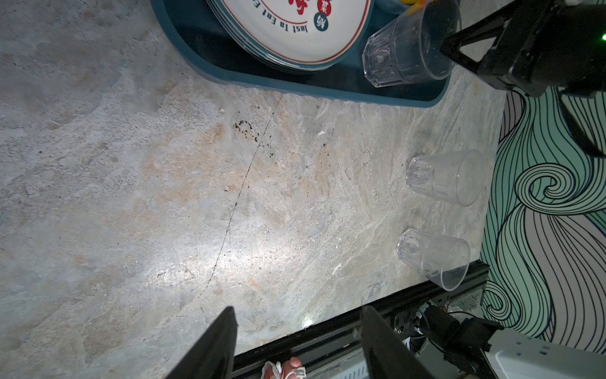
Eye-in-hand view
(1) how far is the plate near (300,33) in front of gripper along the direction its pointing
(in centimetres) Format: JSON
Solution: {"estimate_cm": 21.8}
